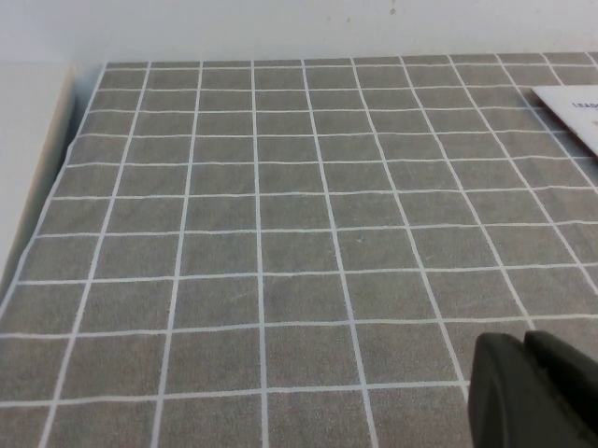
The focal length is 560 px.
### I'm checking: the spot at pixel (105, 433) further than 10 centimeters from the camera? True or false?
True

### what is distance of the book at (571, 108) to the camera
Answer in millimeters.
496

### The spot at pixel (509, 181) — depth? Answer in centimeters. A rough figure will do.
42

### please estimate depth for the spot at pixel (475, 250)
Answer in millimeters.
360

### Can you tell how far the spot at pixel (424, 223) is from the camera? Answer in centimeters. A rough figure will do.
38

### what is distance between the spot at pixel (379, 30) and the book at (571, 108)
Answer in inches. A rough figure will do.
8

